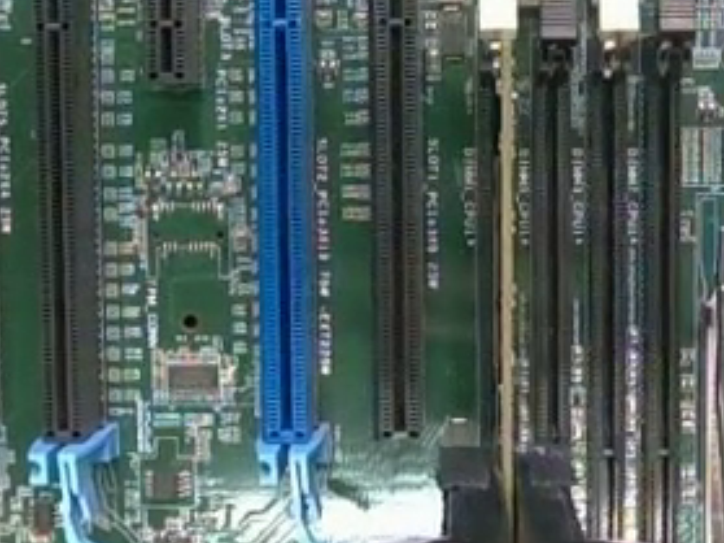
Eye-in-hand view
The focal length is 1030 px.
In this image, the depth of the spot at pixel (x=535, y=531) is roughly 12 centimeters.
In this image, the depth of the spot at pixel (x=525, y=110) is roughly 19 centimeters.
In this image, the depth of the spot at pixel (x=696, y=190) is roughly 19 centimeters.
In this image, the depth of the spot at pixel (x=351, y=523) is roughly 20 centimeters.
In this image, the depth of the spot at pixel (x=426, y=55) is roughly 19 centimeters.
